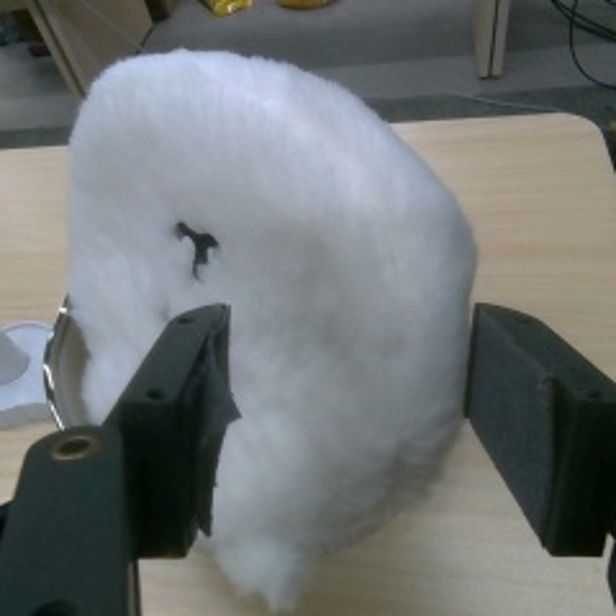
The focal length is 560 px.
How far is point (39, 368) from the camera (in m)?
0.290
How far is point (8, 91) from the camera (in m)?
1.927
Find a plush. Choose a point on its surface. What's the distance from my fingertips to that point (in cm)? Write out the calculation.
Where the fingertips would meet: pixel (343, 340), depth ~ 11.2 cm
Plush: pixel (270, 296), depth ~ 10.4 cm
Ahead = object depth - fingertip depth = 10.4 - 11.2 = -0.8 cm
Right of the fingertips ~ -1.4 cm
Down from the fingertips ~ -0.9 cm
Distance = sqrt(ahead**2 + right**2 + down**2) = sqrt((-0.8)**2 + (-1.4)**2 + (-0.9)**2) = 1.8 cm
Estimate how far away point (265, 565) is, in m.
0.137
